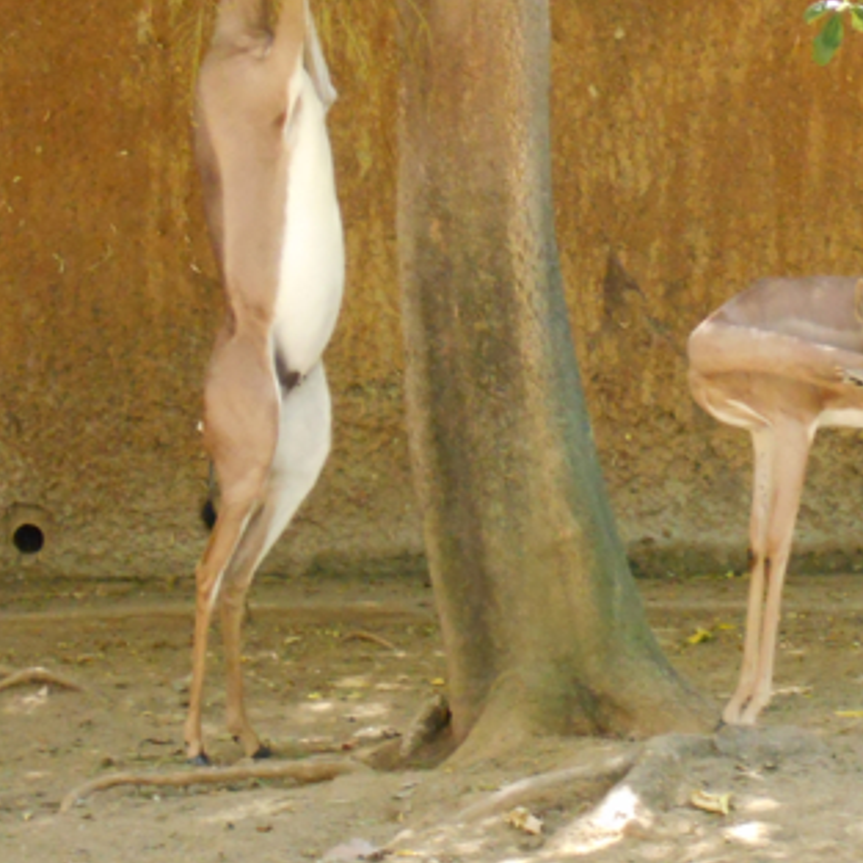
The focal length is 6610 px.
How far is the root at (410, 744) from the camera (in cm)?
1270.0
